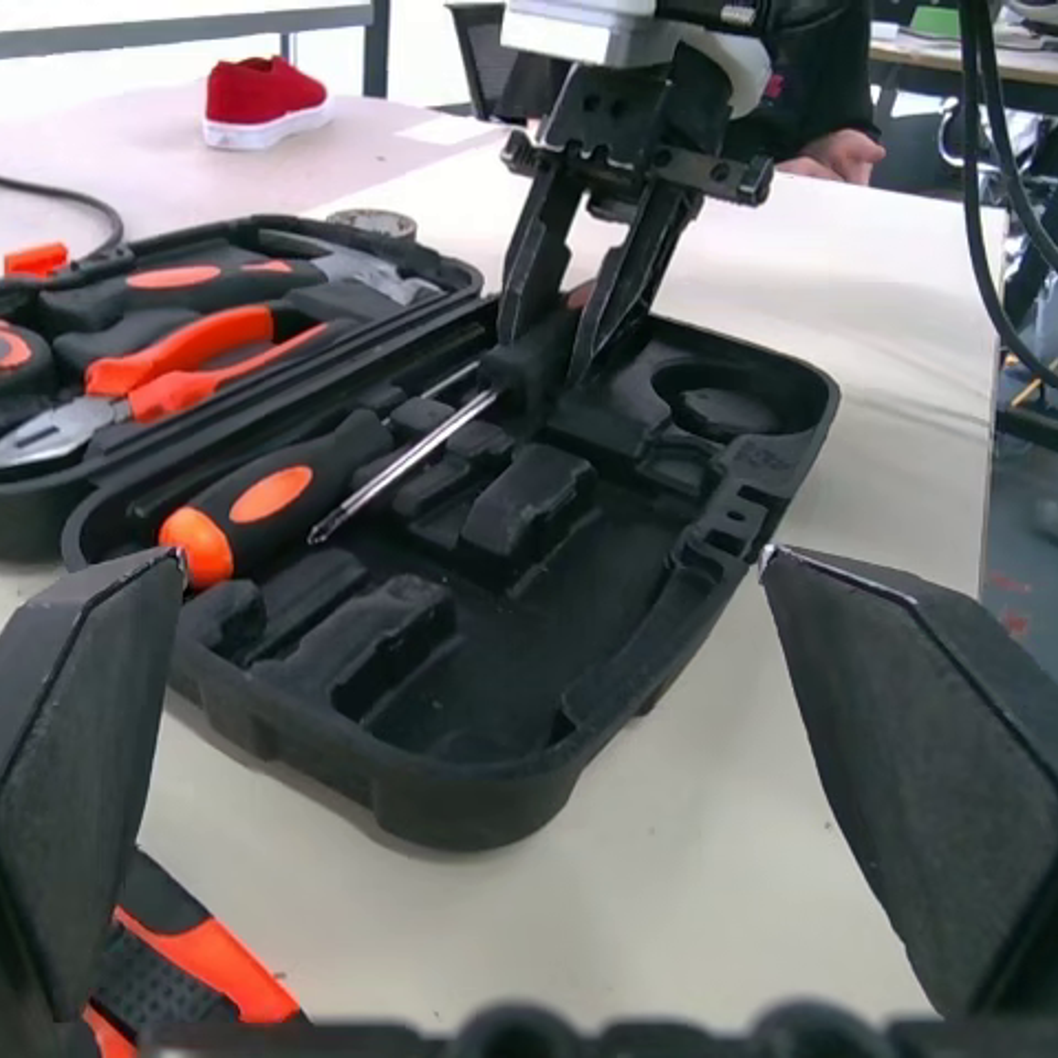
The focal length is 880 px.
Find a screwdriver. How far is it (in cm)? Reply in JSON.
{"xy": [261, 508], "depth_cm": 23.2}
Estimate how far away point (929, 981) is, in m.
0.071
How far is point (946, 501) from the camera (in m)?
0.301
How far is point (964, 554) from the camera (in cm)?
27.4
